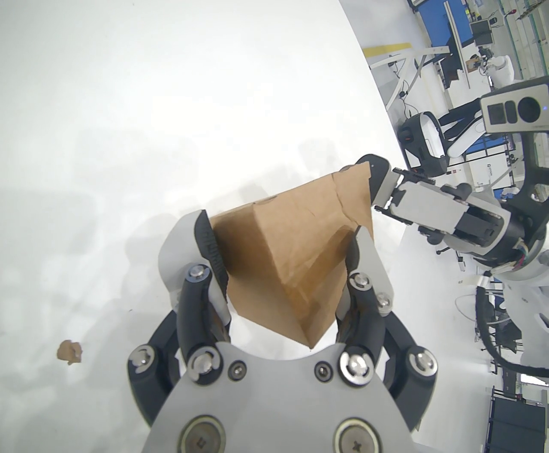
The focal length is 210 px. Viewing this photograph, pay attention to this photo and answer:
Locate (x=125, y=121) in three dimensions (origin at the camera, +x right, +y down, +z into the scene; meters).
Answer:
(-0.101, -0.068, 0.128)

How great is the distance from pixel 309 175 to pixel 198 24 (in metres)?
0.18

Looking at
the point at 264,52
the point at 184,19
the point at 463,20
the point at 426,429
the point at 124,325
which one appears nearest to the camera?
the point at 124,325

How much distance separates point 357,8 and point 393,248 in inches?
119.10

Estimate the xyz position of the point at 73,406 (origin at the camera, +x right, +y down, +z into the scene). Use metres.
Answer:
(-0.110, 0.096, 0.096)

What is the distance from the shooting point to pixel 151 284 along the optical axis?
12.9cm

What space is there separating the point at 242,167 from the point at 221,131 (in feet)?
0.11

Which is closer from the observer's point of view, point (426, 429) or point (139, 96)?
point (139, 96)

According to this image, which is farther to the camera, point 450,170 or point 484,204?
point 450,170

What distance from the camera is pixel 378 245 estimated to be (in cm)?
33.6

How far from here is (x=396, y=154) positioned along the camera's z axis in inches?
16.85

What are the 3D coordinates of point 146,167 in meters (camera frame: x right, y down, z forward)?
(-0.089, -0.039, 0.134)

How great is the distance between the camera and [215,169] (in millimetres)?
167

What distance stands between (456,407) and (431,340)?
169.2 cm

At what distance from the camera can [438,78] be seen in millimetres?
3474

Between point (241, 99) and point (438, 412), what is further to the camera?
point (438, 412)

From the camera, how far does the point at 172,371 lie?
74 millimetres

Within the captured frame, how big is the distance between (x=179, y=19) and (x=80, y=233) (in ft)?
0.61

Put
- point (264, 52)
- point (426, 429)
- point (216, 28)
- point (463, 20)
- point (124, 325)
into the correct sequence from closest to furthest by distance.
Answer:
point (124, 325), point (216, 28), point (264, 52), point (426, 429), point (463, 20)

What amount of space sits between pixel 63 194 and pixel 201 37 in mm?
169

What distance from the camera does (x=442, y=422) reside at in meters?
2.46

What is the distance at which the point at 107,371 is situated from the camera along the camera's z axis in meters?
0.11

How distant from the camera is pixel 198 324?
67 mm
